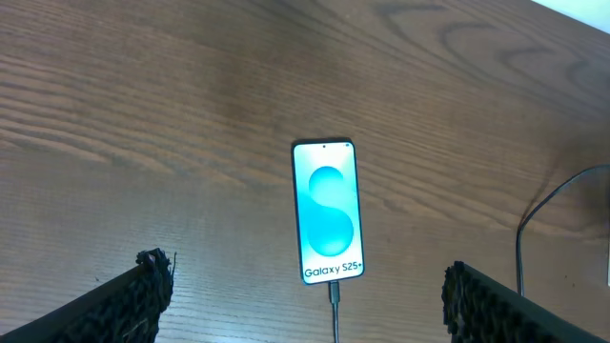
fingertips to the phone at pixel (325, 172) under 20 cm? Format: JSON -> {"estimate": false}
